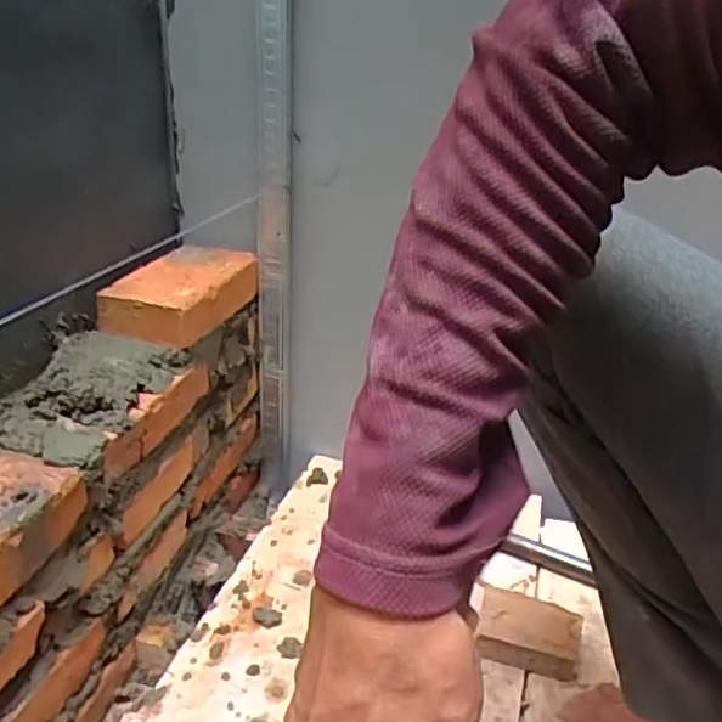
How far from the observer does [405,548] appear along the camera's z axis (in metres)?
0.245

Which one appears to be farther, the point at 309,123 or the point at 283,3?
the point at 309,123

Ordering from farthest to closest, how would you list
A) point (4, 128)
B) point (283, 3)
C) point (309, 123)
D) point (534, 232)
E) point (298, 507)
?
point (298, 507) → point (309, 123) → point (283, 3) → point (4, 128) → point (534, 232)

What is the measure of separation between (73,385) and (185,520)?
0.216m

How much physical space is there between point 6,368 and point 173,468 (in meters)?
0.181

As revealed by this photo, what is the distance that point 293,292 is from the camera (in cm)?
81.4

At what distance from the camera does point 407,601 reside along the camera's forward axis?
0.244 metres

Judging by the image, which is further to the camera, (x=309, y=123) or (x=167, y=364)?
(x=309, y=123)

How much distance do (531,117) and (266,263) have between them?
1.840ft

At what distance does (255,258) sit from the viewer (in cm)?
79.2

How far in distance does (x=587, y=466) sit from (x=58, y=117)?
0.502 m

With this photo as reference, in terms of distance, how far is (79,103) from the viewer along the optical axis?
600 millimetres

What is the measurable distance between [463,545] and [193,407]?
1.623 feet

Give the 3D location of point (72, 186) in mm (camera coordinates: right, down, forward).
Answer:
(-258, -156, 634)

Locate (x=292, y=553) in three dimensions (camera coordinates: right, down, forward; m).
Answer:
(-0.072, 0.203, 0.747)

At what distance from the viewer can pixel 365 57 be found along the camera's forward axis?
0.675 meters

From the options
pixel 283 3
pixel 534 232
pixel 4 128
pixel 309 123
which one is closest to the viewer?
pixel 534 232

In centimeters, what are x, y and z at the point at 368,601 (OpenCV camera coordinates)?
(0.3, 8.4, 24.8)

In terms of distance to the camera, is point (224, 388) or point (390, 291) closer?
point (390, 291)

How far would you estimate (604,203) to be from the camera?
0.900 feet

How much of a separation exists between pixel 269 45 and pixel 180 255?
23.9cm

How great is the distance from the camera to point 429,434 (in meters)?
0.253

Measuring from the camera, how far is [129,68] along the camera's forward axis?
0.729m
